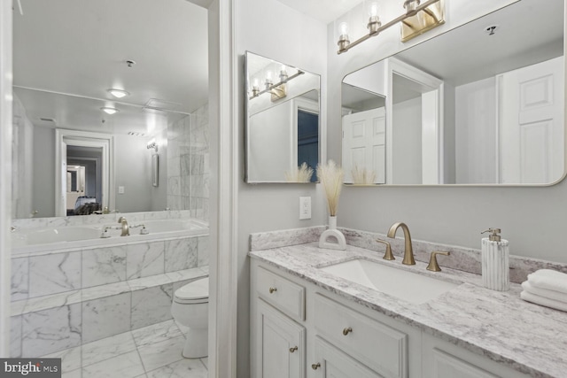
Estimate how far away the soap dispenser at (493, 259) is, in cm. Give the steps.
Edge pixels: (495, 227), (495, 290)
Real size ≈ 21.6 cm
Apparent size = 290 − 227 = 63 px
Focal length ≈ 270 px
Distance from the camera = focal length × real size / apparent size = 270 × 21.6 / 63 = 92.6 cm
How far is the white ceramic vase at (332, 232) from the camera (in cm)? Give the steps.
Edge pixels: (332, 216), (332, 249)
Real size ≈ 18.9 cm
Apparent size = 249 − 216 = 33 px
Distance from the camera = focal length × real size / apparent size = 270 × 18.9 / 33 = 154.6 cm
